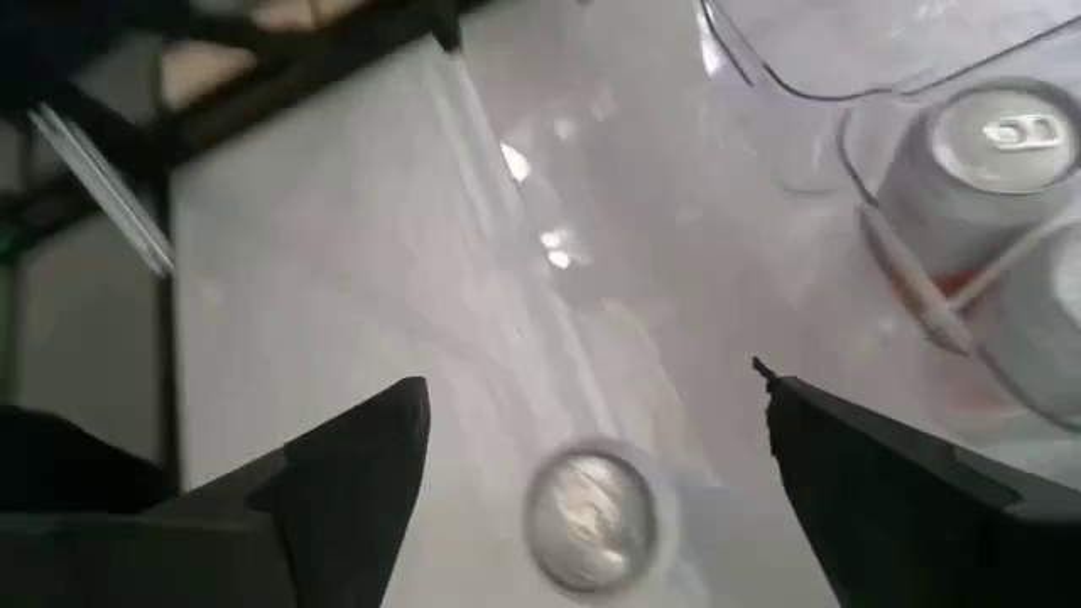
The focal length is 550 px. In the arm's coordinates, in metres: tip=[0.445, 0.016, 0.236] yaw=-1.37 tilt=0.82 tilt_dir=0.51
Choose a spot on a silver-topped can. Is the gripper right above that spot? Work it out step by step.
Silver-topped can: at (977, 183)
Going straight down, the gripper lands at: (701, 496)
Gap right in the image ≈ 0.125 m
Gap up in the image ≈ 0.102 m
Image right, in the arm's axes = (cos(yaw), sin(yaw)) = (cos(-1.37), sin(-1.37)) = (0.199, -0.980)
Image up, in the arm's axes = (-sin(yaw), cos(yaw)) = (0.980, 0.199)
Move = gap right × image right + gap up × image up = 0.125 × (0.199, -0.980) + 0.102 × (0.980, 0.199) = (0.125, -0.102) m
Target = tip + move = (0.445, 0.016) + (0.125, -0.102) = (0.570, -0.086) m
Distance to move = √(0.125² + (-0.102)²) = 0.161 m
Lined up (within 0.02 m)? 0.161 ≥ 0.02, so no
